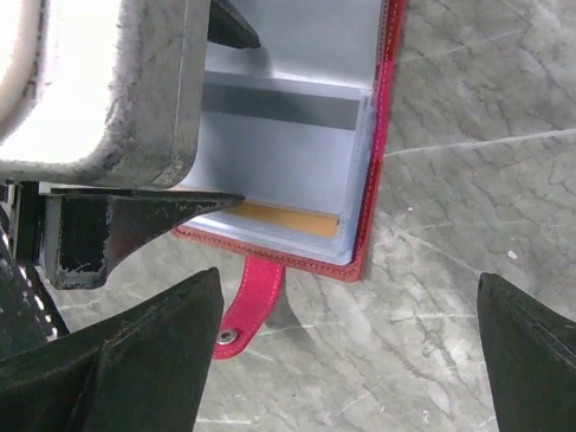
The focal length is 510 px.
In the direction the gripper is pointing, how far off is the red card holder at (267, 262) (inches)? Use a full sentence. The approach depth from the fingertips to the red card holder at (267, 262) is about 2.6 inches.
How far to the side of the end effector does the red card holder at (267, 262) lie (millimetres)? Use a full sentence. The sideways correction needed to align the end effector with the red card holder at (267, 262) is 43 millimetres left.
